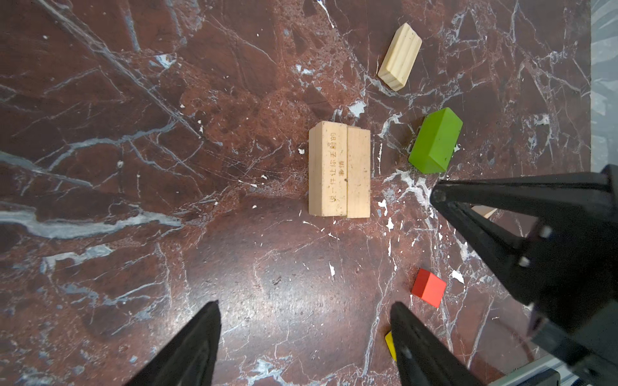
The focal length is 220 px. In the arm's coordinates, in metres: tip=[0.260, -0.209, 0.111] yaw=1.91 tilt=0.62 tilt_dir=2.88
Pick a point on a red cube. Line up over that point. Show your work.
Red cube: pixel (429, 288)
Where the gripper would land: (260, 258)
Error right in the image ≈ 0.188 m
Error up in the image ≈ -0.046 m
Image right, in the arm's axes = (cos(yaw), sin(yaw)) = (cos(1.91), sin(1.91)) = (-0.333, 0.943)
Image up, in the arm's axes = (-sin(yaw), cos(yaw)) = (-0.943, -0.333)
Move = error right · image right + error up · image up = 0.188 · (-0.333, 0.943) + (-0.046) · (-0.943, -0.333) = (-0.019, 0.193) m
Goal = tip + move = (0.260, -0.209) + (-0.019, 0.193) = (0.241, -0.016) m
Length of the move = √((-0.019)² + 0.193²) = 0.194 m
Lined up before moving (within 0.02 m)? 0.194 ≥ 0.02, so no
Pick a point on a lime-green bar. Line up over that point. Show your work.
Lime-green bar: pixel (434, 140)
Where the gripper would land: (260, 258)
Error right in the image ≈ 0.179 m
Error up in the image ≈ 0.108 m
Image right, in the arm's axes = (cos(yaw), sin(yaw)) = (cos(1.91), sin(1.91)) = (-0.333, 0.943)
Image up, in the arm's axes = (-sin(yaw), cos(yaw)) = (-0.943, -0.333)
Move = error right · image right + error up · image up = 0.179 · (-0.333, 0.943) + 0.108 · (-0.943, -0.333) = (-0.161, 0.133) m
Goal = tip + move = (0.260, -0.209) + (-0.161, 0.133) = (0.099, -0.076) m
Length of the move = √((-0.161)² + 0.133²) = 0.209 m
Lined up before moving (within 0.02 m)? 0.209 ≥ 0.02, so no
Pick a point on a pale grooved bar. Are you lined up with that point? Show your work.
Pale grooved bar: pixel (400, 56)
Where the gripper would land: (260, 258)
Error right in the image ≈ 0.145 m
Error up in the image ≈ 0.193 m
Image right, in the arm's axes = (cos(yaw), sin(yaw)) = (cos(1.91), sin(1.91)) = (-0.333, 0.943)
Image up, in the arm's axes = (-sin(yaw), cos(yaw)) = (-0.943, -0.333)
Move = error right · image right + error up · image up = 0.145 · (-0.333, 0.943) + 0.193 · (-0.943, -0.333) = (-0.230, 0.072) m
Goal = tip + move = (0.260, -0.209) + (-0.230, 0.072) = (0.030, -0.137) m
Length of the move = √((-0.230)² + 0.072²) = 0.241 m
Lined up (within 0.02 m)? 0.241 ≥ 0.02, so no
